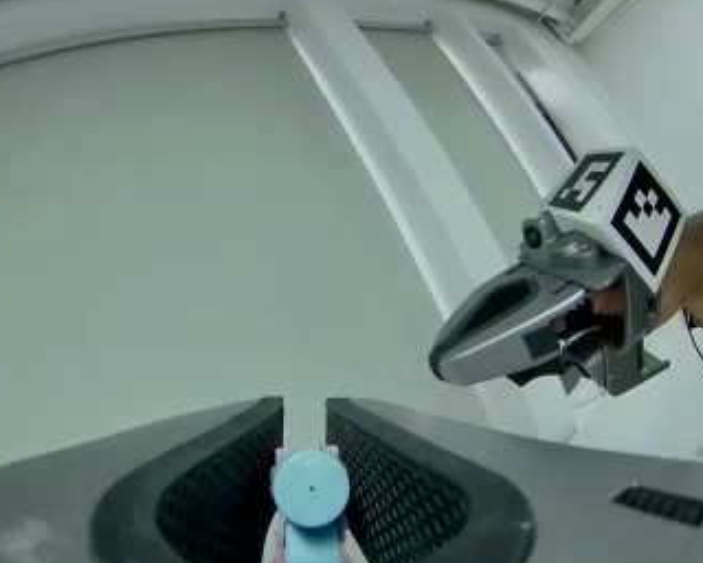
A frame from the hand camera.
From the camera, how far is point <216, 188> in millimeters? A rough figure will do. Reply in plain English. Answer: Roughly 883 millimetres from the viewpoint.
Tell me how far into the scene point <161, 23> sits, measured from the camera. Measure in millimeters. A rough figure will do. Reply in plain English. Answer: 885 millimetres from the camera.
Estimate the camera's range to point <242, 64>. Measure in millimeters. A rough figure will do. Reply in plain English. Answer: Estimated at 1034 millimetres.
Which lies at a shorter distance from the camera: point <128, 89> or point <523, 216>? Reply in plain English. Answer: Point <128, 89> is closest.
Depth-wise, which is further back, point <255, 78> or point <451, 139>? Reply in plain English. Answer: Point <451, 139> lies farther out.
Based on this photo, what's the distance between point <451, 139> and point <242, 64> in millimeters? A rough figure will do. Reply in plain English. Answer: Close to 961 millimetres.
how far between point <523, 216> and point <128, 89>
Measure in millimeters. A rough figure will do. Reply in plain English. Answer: About 1729 millimetres, straight-line.
